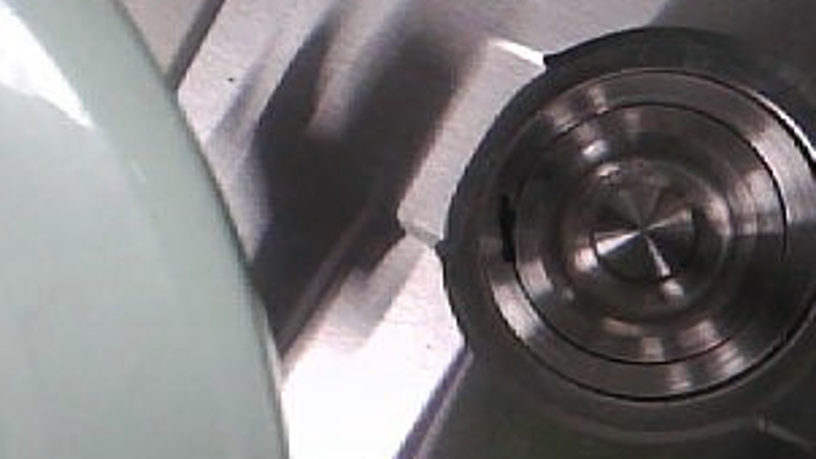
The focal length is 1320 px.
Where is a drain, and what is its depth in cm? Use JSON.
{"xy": [641, 225], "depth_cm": 41.8}
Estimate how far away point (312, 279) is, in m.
0.454
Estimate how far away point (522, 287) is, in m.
0.430
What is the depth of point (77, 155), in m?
0.130
